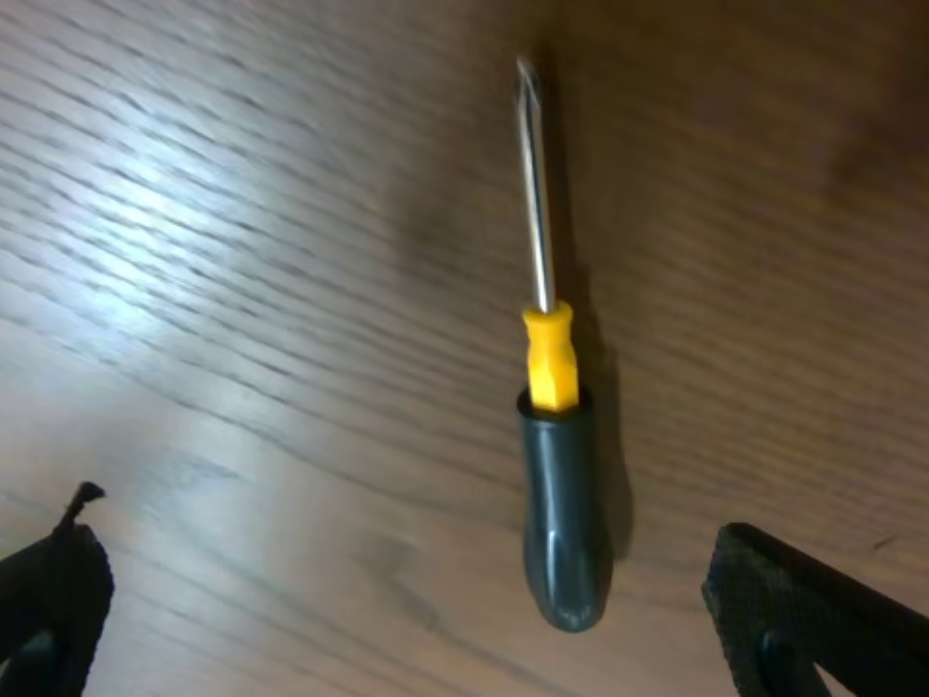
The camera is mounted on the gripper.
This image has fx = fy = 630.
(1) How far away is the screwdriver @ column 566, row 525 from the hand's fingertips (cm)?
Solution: around 7.1 cm
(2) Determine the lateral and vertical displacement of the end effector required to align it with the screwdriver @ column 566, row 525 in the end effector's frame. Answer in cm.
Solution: 4.0 cm to the right, then 3.2 cm down
